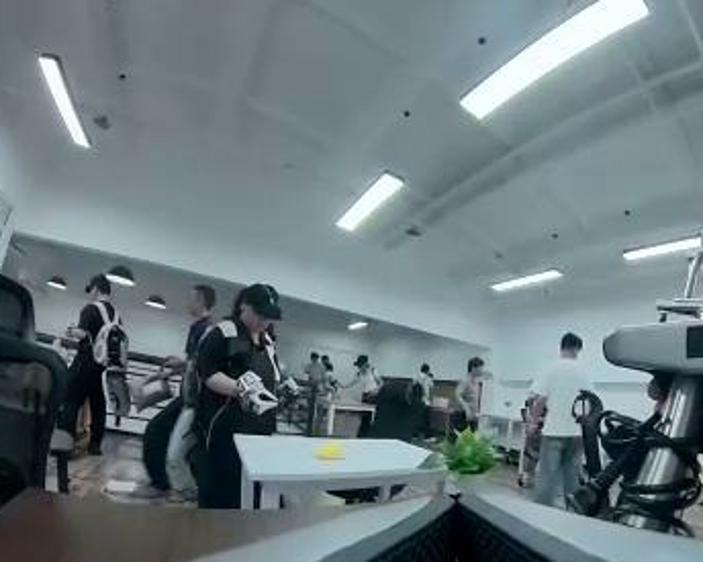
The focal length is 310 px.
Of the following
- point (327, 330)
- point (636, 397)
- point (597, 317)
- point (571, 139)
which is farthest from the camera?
point (327, 330)

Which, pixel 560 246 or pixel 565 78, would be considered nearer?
pixel 565 78

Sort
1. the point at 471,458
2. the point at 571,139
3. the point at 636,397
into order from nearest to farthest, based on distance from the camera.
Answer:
1. the point at 471,458
2. the point at 571,139
3. the point at 636,397

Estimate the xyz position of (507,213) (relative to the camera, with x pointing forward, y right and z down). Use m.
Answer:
(3.711, 1.956, -0.955)

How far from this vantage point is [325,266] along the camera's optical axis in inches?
185.01

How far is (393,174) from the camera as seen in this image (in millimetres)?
2674

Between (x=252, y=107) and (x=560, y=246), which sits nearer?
(x=252, y=107)

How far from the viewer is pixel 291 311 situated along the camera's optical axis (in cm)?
546.9

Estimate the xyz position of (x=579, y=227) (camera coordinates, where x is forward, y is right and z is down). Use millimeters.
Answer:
(3397, 2897, -851)

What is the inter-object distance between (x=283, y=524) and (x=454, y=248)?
4764mm

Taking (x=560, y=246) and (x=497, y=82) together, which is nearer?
(x=497, y=82)

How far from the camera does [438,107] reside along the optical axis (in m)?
2.758

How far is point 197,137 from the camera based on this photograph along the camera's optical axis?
381.2 cm

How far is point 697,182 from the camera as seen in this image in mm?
1910

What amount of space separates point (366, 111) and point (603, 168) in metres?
2.447

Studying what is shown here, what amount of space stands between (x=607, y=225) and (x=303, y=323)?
4929 millimetres

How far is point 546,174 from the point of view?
2.905 m

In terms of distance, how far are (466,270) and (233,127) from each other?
4113 millimetres

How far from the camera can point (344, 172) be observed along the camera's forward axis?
4016 mm

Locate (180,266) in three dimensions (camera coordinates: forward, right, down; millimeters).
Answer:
(3953, -2142, -236)

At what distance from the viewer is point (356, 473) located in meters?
0.948

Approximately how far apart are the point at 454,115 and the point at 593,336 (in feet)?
12.619

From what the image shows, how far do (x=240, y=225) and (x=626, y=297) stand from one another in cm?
572.6
